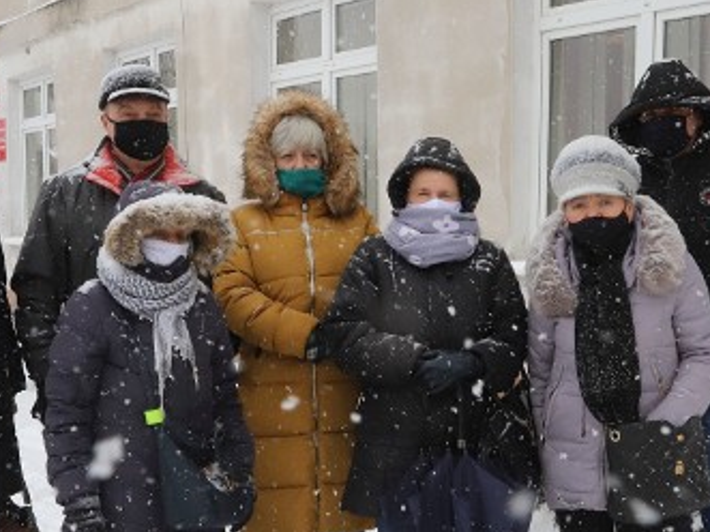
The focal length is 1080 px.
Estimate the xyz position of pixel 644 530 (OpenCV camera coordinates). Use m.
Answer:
(0.83, 0.76, 3.07)

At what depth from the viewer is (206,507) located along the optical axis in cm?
291

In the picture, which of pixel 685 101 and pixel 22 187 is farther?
pixel 22 187

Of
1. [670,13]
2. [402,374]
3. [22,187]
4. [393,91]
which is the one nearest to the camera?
[402,374]

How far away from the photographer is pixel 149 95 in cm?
342

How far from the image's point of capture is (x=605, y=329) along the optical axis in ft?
9.93

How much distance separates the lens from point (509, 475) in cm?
314

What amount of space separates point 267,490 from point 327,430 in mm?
271

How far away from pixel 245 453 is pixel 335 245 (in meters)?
0.75

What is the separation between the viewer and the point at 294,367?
3412mm

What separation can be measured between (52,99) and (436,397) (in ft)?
33.3

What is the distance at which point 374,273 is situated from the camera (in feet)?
10.6

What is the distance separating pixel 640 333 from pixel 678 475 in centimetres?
40

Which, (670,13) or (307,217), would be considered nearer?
(307,217)

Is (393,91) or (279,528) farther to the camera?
(393,91)

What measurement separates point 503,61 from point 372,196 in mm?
1699

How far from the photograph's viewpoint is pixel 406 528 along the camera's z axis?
312 centimetres

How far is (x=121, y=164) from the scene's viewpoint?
137 inches

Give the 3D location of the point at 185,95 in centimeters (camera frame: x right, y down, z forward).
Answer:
(-147, -147, 946)

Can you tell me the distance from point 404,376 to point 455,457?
1.09ft

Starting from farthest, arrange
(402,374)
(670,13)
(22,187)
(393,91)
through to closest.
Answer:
(22,187)
(393,91)
(670,13)
(402,374)

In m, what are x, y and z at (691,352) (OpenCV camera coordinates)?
(0.93, 0.24, 3.02)

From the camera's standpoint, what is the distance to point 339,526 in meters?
3.41
